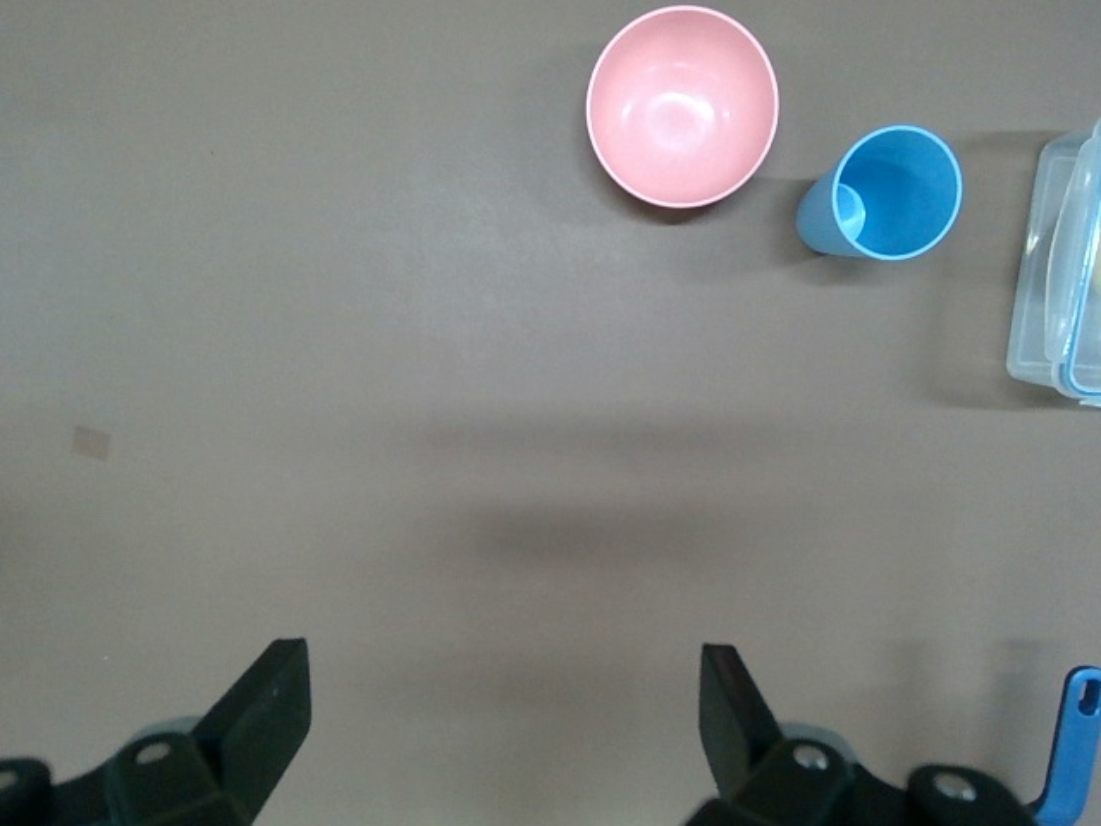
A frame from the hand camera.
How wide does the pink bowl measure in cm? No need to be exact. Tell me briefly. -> It's about 13 centimetres across.
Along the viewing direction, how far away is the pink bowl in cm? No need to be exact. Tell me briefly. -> 50 centimetres.
